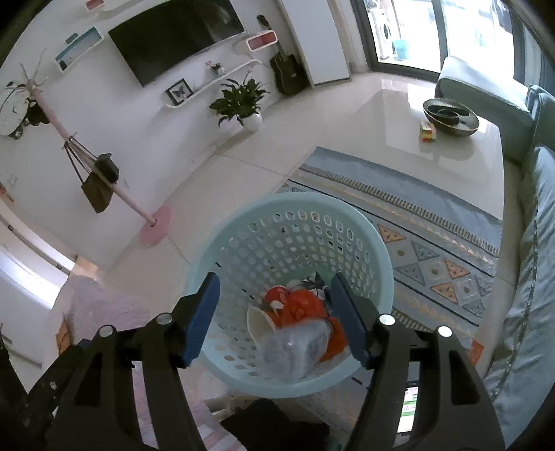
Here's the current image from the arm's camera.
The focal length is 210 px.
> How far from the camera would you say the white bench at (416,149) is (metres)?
0.558m
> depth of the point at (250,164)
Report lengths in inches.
56.3in
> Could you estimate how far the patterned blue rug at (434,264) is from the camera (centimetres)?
37.1cm
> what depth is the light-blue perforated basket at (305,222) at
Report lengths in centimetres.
30.6cm
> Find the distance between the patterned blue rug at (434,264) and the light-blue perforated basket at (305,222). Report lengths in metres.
0.323m
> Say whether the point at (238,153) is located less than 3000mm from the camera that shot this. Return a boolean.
True
